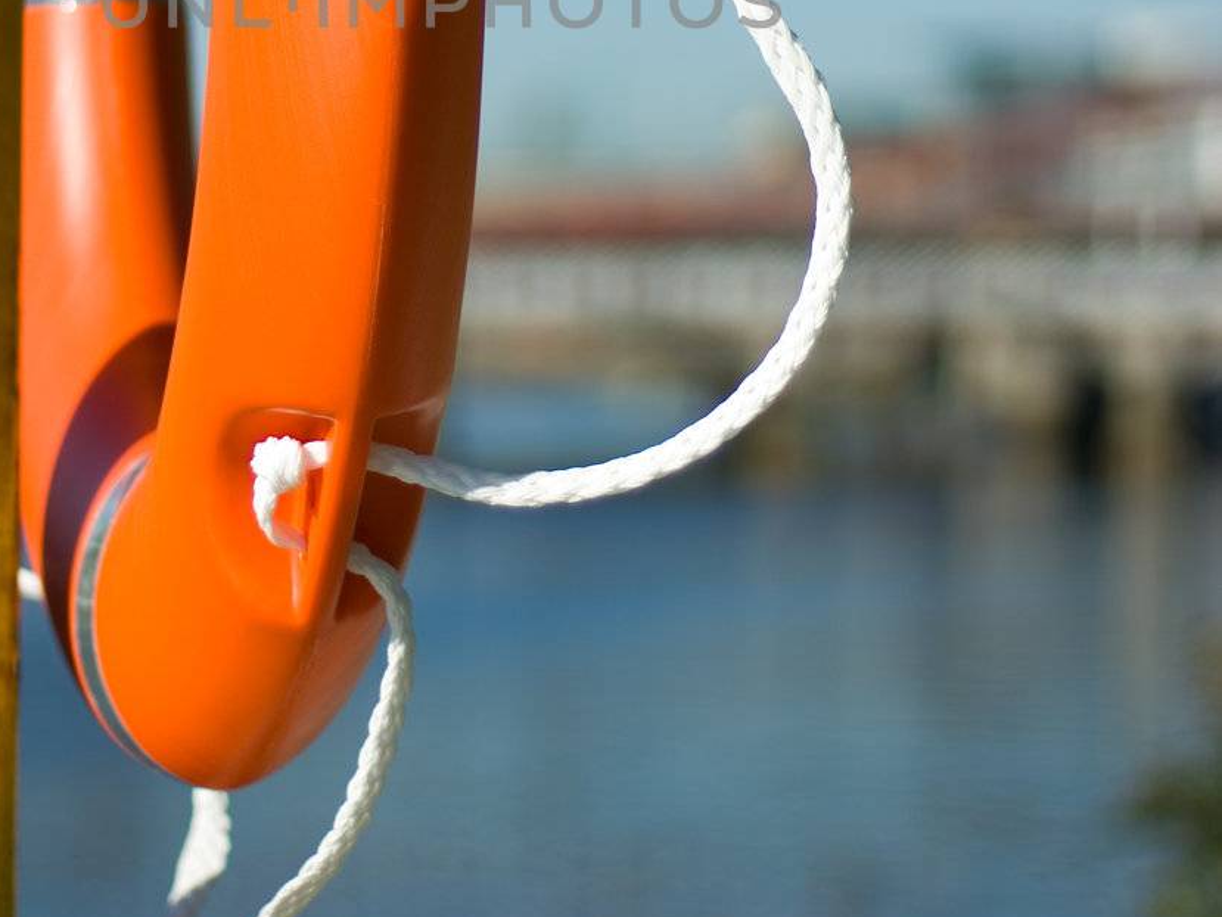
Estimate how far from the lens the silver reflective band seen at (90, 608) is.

5.4 feet

